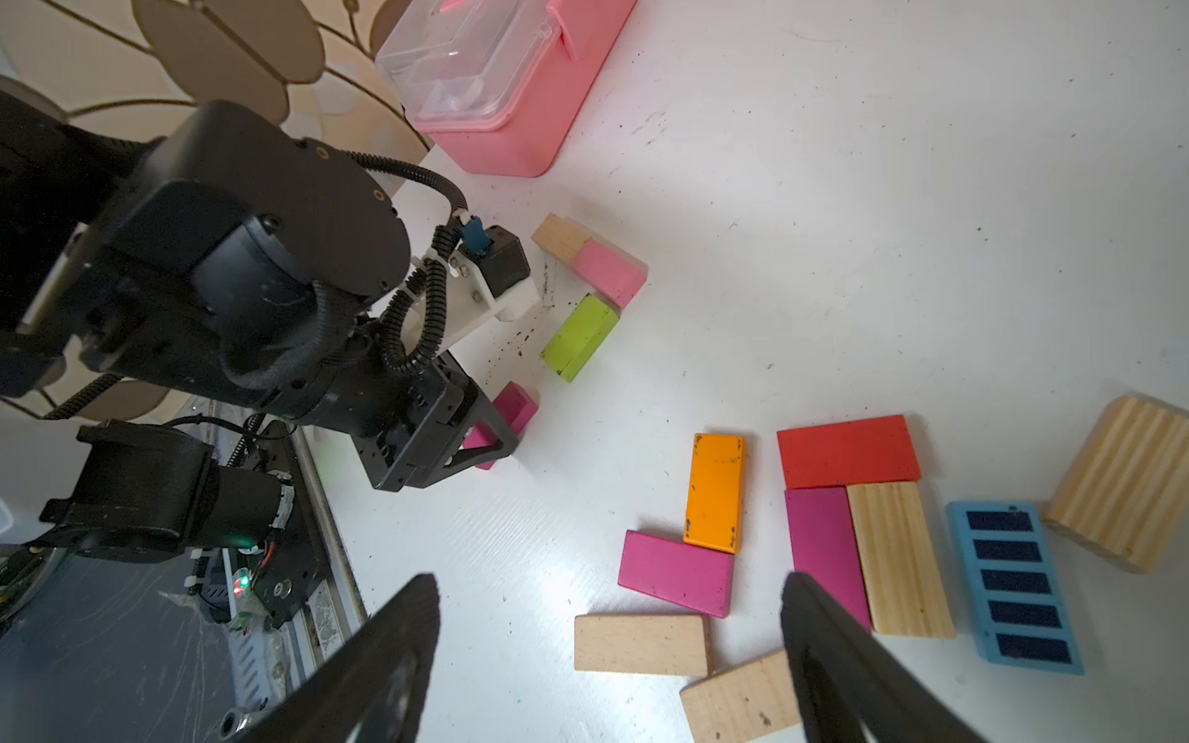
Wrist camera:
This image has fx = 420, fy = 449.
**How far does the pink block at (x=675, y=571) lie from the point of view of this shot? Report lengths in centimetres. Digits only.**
23

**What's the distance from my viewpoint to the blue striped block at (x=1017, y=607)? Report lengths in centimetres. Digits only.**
17

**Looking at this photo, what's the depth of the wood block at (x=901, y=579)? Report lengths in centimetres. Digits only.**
19

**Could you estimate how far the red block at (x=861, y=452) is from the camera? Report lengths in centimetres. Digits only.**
21

